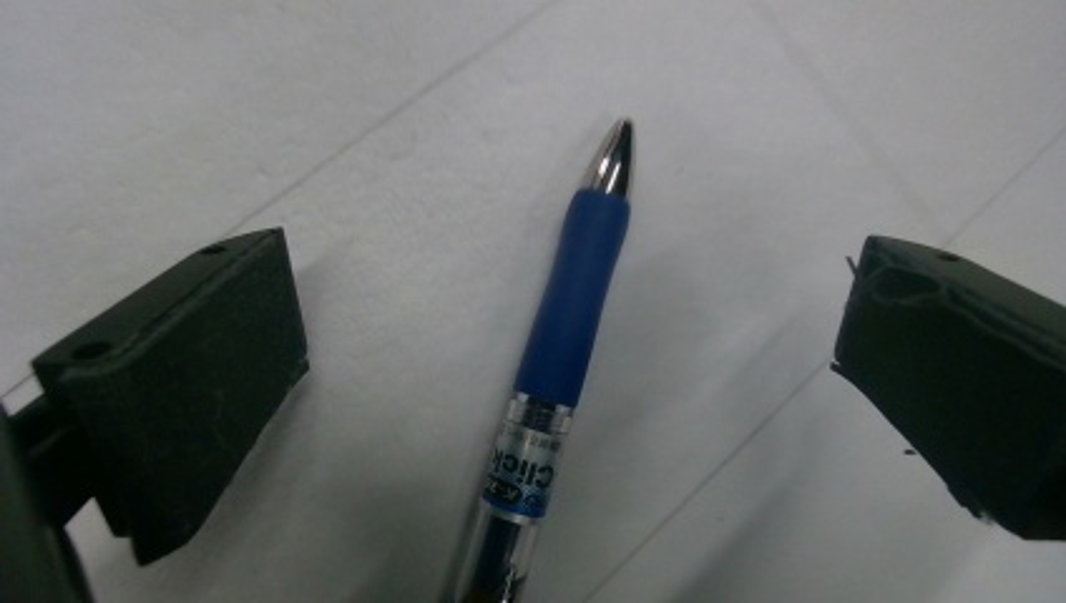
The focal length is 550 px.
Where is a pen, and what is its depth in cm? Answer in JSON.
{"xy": [524, 458], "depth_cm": 9.3}
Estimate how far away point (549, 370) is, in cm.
9.5
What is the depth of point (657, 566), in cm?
10.2
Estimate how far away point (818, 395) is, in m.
0.108
